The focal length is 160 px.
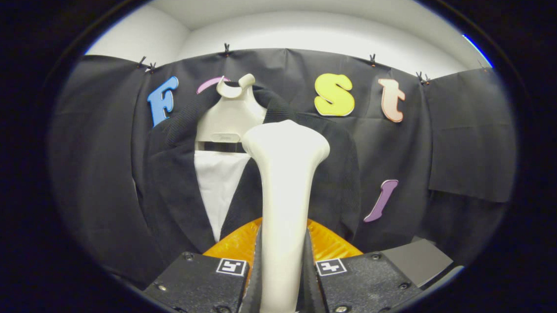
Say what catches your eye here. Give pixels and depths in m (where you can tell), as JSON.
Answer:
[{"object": "cream garment steamer", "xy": [285, 193], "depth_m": 0.118}, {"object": "white panel", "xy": [219, 183], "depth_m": 0.220}, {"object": "black jacket", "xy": [173, 183], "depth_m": 0.199}, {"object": "cream hanger form", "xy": [231, 112]}]

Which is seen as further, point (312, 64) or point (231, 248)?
point (312, 64)

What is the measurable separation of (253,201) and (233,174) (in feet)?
0.172

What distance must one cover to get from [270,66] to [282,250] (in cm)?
77.5

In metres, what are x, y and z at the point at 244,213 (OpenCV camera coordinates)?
(-0.046, 0.086, 0.200)

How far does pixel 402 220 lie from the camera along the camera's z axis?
0.674m

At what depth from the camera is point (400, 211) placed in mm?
681

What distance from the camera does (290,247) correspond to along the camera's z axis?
9.5 cm

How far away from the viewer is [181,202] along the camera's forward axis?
0.656 ft

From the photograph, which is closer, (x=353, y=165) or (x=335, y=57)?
(x=353, y=165)

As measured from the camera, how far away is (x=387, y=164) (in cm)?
66.0

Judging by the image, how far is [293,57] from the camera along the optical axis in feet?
2.068

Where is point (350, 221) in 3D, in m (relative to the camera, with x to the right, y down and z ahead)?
(0.112, 0.117, 0.213)

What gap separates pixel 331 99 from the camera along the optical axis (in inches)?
25.14

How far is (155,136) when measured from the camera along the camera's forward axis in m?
0.236

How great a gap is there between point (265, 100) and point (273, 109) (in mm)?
34

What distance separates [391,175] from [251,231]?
818 mm

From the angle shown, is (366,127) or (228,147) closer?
(228,147)
